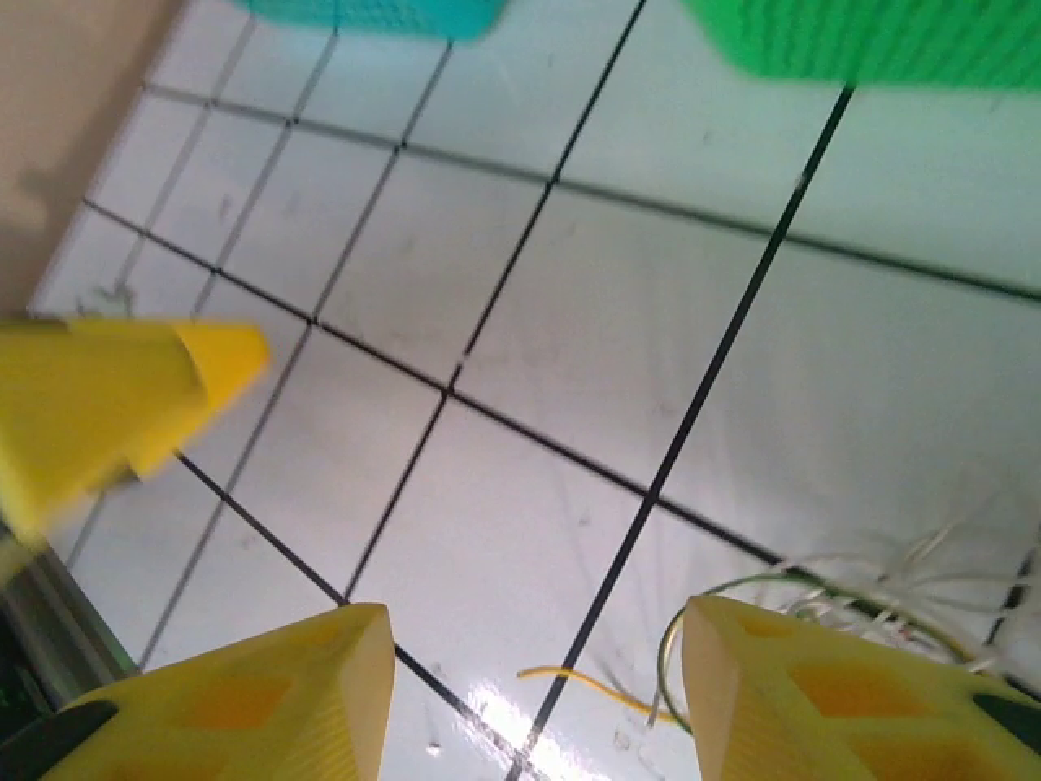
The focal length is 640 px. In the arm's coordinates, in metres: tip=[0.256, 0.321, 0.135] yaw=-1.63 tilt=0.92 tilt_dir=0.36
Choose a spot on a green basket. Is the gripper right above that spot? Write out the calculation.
Green basket: pixel (854, 41)
Where the gripper would land: (727, 630)
Gap right in the picture ≈ 0.067 m
Gap up in the picture ≈ 0.159 m
Picture right, in the arm's axes = (cos(yaw), sin(yaw)) = (cos(-1.63), sin(-1.63)) = (-0.059, -0.998)
Picture up, in the arm's axes = (-sin(yaw), cos(yaw)) = (0.998, -0.059)
Move = gap right · picture right + gap up · picture up = 0.067 · (-0.059, -0.998) + 0.159 · (0.998, -0.059) = (0.155, -0.076) m
Target = tip + move = (0.256, 0.321) + (0.155, -0.076) = (0.411, 0.245) m
Length of the move = √(0.155² + (-0.076)²) = 0.173 m
Lined up (within 0.02 m)? 0.173 ≥ 0.02, so no
